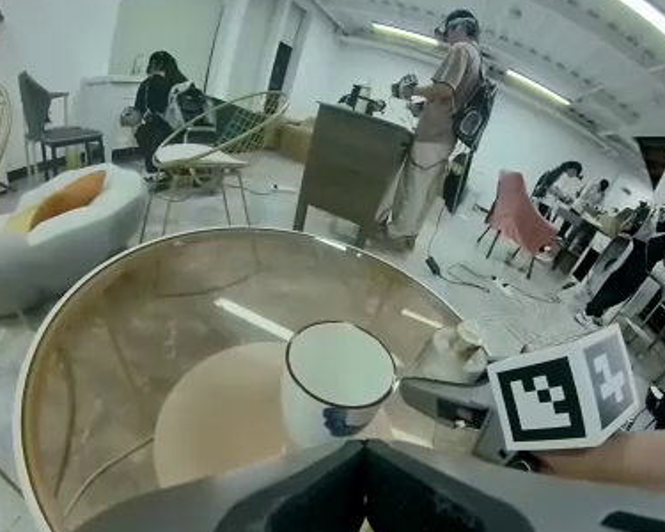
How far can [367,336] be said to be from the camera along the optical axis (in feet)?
0.643

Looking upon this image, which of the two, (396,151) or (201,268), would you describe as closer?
(201,268)

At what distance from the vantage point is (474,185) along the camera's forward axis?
4.947 m

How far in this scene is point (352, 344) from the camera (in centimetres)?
18.6

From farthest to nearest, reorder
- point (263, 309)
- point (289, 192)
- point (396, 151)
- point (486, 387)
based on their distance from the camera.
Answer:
1. point (289, 192)
2. point (396, 151)
3. point (263, 309)
4. point (486, 387)

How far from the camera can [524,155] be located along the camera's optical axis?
170.57 inches

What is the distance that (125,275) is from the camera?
14.01 inches

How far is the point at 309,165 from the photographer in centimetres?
146.8

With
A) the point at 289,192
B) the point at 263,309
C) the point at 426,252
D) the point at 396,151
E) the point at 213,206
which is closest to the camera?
the point at 263,309

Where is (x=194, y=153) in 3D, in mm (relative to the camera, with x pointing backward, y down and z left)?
(-956, -433, 517)

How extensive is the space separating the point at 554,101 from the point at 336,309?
237.26 inches

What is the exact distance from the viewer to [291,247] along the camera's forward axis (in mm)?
559

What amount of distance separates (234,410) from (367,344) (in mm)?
413

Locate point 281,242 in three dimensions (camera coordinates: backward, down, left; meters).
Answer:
(-0.552, -0.050, 0.104)

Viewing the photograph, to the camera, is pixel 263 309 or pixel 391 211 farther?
pixel 391 211

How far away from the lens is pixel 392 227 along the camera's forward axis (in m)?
1.820

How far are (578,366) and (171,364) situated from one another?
0.566 metres

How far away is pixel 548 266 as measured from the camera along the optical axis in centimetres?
318.3

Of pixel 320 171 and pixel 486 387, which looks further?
pixel 320 171

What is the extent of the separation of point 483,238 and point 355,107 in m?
2.278

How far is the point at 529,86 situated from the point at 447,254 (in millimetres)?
4417

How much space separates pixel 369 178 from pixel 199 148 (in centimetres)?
81.3

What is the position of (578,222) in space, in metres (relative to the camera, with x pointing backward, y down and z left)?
(-2.955, -0.760, -3.418)
